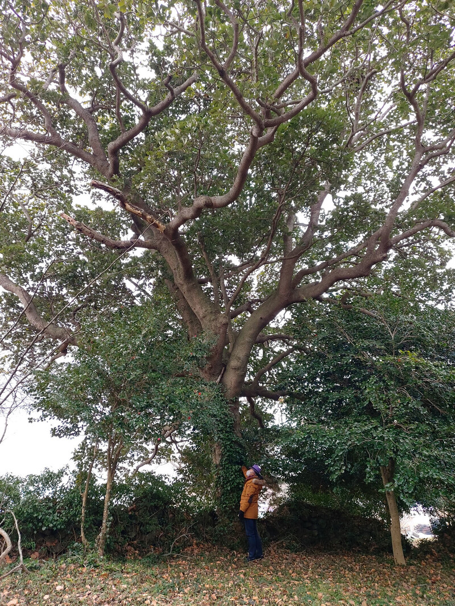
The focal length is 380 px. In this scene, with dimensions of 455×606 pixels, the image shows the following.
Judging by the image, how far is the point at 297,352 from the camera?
8.92 m

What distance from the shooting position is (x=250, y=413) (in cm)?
1012

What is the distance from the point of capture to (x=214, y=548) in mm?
7004

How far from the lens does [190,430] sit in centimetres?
664

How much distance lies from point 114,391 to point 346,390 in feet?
13.2

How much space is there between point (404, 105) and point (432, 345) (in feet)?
15.6

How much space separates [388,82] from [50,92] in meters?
7.55

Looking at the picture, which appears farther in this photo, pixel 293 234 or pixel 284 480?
pixel 293 234

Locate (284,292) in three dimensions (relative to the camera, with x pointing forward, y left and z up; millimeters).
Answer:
(8836, -1326, 237)

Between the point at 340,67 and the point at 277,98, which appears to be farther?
the point at 340,67

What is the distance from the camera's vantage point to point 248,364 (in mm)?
9766

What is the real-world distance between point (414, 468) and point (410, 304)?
3.18m

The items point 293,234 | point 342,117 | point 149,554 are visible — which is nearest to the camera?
point 149,554

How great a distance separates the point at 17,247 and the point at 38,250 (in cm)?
40

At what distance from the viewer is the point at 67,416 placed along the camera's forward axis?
6.02 metres

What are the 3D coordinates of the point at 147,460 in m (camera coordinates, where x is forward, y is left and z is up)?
(6.62, 1.40, -2.74)

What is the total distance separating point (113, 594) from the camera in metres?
4.57

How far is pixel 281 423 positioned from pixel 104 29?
743 cm

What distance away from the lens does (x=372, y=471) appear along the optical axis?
597 cm

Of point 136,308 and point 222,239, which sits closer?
point 136,308

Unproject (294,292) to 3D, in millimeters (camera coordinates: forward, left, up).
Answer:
(8945, -1569, 240)

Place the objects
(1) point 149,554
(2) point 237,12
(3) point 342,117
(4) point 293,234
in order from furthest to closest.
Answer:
(4) point 293,234, (3) point 342,117, (1) point 149,554, (2) point 237,12

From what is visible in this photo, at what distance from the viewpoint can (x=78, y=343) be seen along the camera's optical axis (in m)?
6.83
